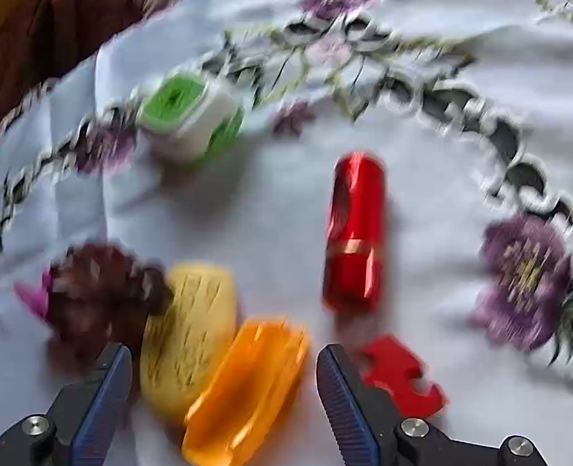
Looking at this photo, what's the depth of point (233, 212), in cm? Number only. Answer: 20.2
What's the range from the camera to point (439, 220), in cm? Number only. Answer: 16.7
Which is the more distant of point (22, 79) and point (330, 123)? Answer: point (22, 79)
Between point (373, 416) and point (386, 262), how much farther out is the latter, in cm? Number only. Answer: 8.4
